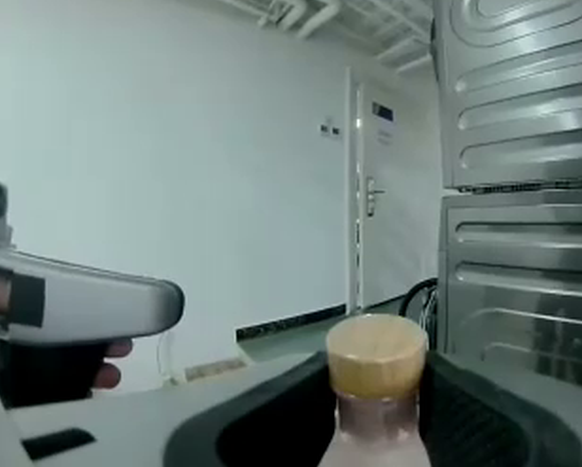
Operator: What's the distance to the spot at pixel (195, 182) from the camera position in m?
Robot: 1.76
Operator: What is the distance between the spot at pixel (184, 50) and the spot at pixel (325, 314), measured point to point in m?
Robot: 2.12
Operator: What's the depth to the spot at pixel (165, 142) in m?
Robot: 1.67
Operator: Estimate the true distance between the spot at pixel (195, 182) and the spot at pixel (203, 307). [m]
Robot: 0.76
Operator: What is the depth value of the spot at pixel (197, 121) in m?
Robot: 1.74
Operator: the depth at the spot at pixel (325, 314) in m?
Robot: 2.25
